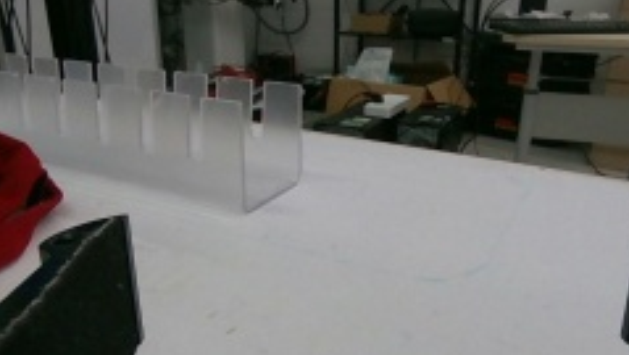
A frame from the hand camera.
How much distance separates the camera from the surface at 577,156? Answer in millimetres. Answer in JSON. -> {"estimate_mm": 2524}
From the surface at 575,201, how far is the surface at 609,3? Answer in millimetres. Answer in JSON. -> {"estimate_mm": 2699}
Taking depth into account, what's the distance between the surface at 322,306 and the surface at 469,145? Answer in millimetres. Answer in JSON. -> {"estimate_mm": 2511}
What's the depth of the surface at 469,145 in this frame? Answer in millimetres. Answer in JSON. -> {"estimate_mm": 2643}
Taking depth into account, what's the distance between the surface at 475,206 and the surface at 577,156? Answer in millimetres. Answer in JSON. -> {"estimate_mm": 2425}
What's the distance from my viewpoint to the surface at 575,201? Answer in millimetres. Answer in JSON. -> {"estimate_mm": 359}
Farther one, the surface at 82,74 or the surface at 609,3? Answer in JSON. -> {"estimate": "surface at 609,3"}
